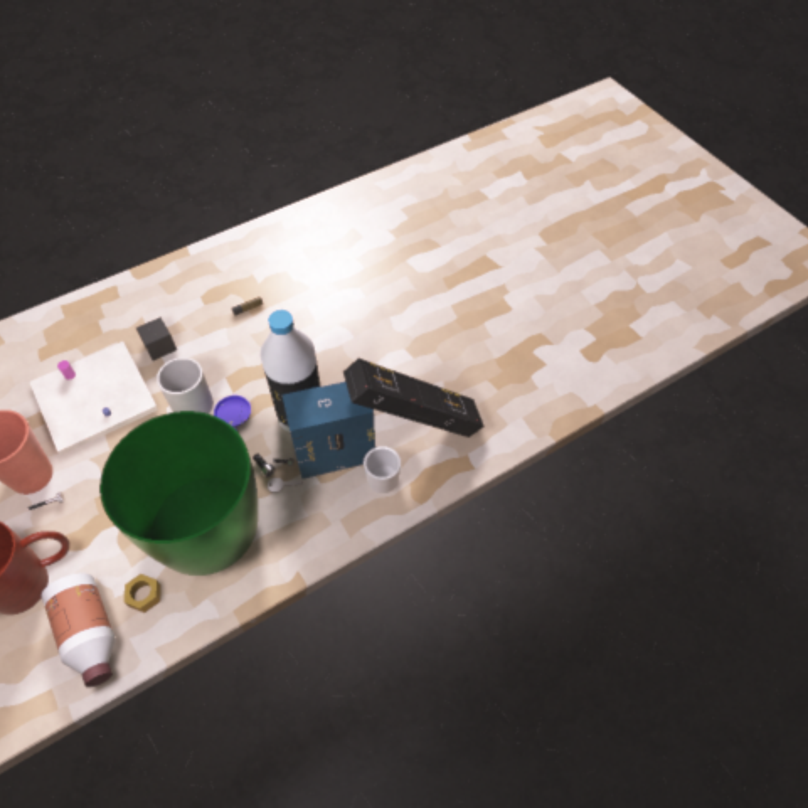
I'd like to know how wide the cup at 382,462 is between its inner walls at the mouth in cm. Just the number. 4.3
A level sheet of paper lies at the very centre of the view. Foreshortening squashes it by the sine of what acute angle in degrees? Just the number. 57
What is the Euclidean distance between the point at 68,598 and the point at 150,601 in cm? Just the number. 9.2
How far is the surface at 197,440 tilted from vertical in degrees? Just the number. 5
